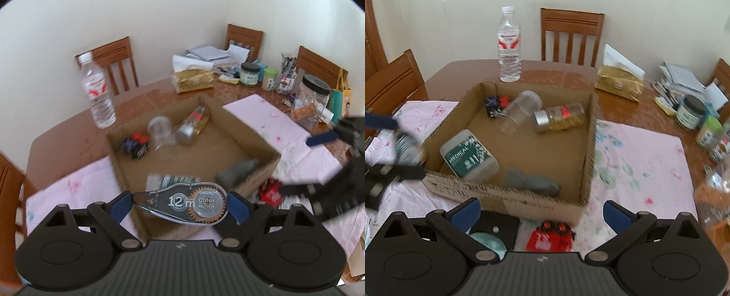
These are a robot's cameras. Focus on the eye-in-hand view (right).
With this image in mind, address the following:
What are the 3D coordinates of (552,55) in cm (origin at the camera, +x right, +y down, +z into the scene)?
(3.7, -61.9, 116.0)

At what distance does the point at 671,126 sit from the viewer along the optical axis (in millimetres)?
421

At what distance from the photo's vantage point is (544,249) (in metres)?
0.198

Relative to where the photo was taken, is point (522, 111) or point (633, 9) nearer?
point (522, 111)

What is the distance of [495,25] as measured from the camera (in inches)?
42.94

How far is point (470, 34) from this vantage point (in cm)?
115.3

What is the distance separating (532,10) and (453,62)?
694mm

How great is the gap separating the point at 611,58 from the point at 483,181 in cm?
43.3

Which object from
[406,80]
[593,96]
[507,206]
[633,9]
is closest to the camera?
[507,206]

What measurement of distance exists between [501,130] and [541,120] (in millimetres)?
89

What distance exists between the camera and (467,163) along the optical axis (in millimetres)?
256

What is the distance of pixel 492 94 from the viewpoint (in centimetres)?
40.1

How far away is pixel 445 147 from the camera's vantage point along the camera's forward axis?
10.63 inches

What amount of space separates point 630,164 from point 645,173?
0.036 m

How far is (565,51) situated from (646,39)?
565 mm

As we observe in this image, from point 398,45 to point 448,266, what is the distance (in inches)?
82.49

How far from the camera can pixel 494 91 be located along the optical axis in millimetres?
396

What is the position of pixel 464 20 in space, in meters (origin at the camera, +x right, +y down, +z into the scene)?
(-0.599, -0.945, 1.067)

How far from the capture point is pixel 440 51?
1.274 m

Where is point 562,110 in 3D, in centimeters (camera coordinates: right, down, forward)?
(2.6, -6.8, 33.9)

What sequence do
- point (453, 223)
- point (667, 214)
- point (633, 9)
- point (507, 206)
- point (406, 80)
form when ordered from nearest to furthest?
1. point (453, 223)
2. point (507, 206)
3. point (667, 214)
4. point (406, 80)
5. point (633, 9)

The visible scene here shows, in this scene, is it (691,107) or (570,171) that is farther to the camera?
(691,107)

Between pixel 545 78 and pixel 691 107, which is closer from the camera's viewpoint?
pixel 691 107
